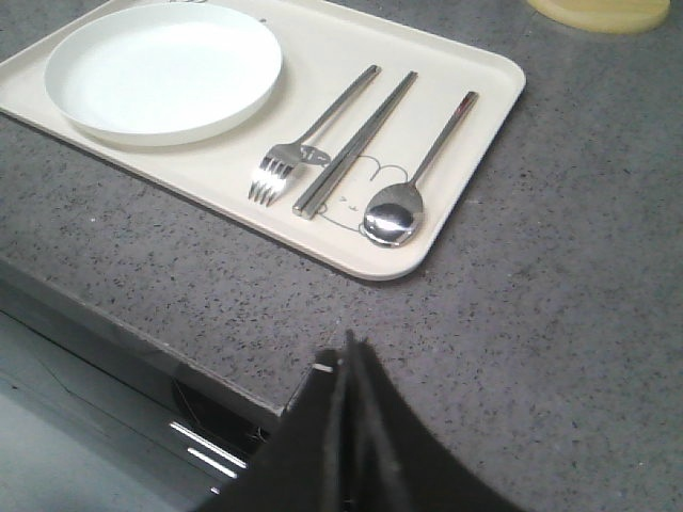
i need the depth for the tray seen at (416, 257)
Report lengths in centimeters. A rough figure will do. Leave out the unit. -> 32
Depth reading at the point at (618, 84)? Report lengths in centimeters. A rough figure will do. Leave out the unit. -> 46
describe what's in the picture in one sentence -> A cream tray holding a white plate, a fork, a pair of metal chopsticks and a spoon sits on a dark speckled countertop, with a blurry dark gripper at the bottom and part of a yellowish object at the top right.
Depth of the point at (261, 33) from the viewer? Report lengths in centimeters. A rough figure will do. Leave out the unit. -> 46
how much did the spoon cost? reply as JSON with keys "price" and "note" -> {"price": null, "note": "can't tell the price from a photo"}
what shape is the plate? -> The plate is round.
